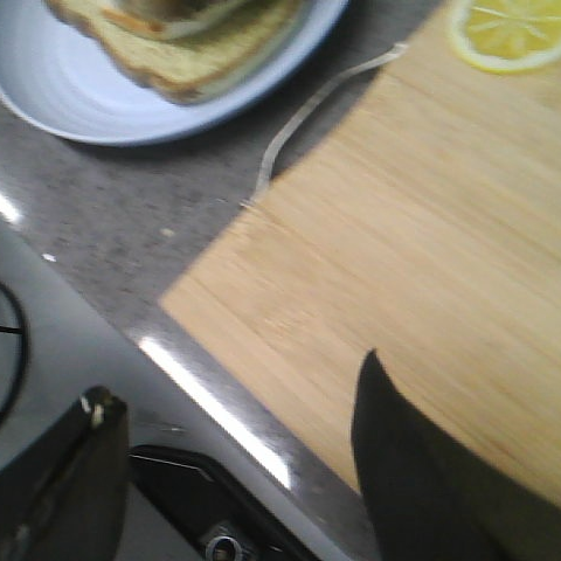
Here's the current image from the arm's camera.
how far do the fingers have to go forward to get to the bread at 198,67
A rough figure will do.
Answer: About 0.23m
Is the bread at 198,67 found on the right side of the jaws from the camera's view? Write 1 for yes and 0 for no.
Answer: 0
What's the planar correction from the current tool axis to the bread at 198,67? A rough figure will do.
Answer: Left: 0.02m and up: 0.06m
